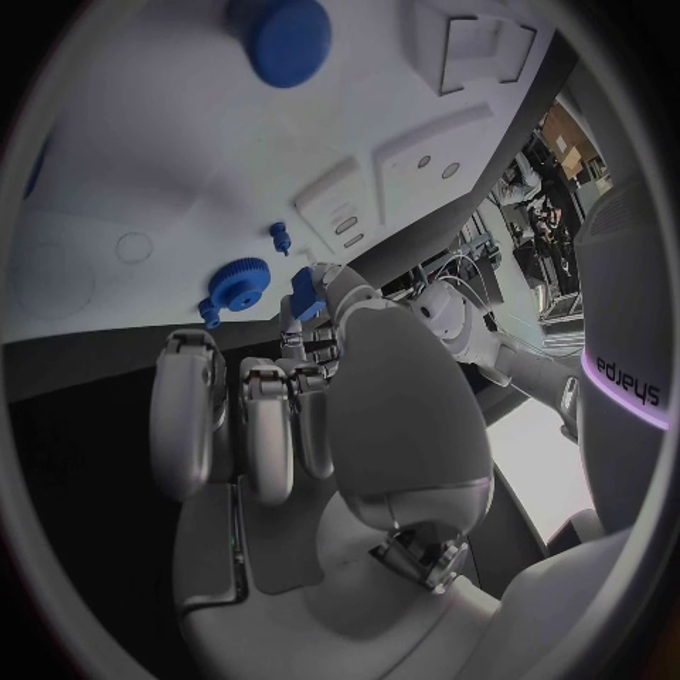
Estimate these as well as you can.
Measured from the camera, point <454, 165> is 5.4 in away.
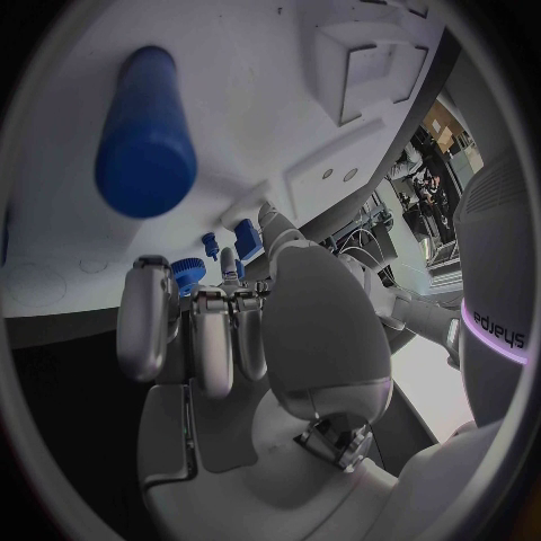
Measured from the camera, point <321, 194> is 6.9 in away.
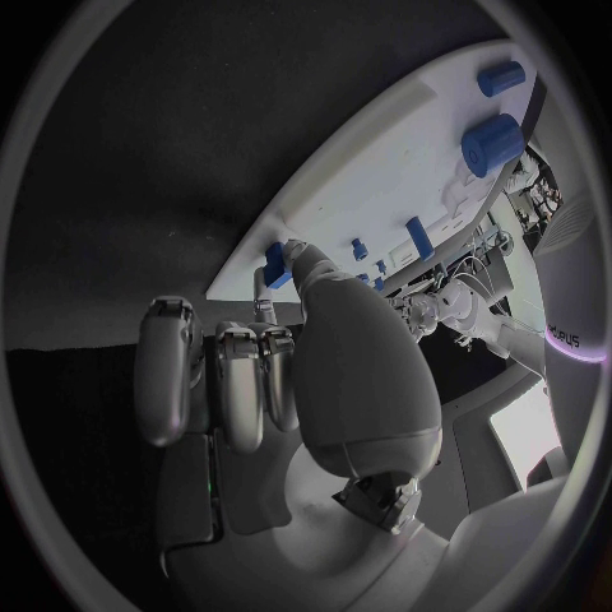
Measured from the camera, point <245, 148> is 2.8 in away.
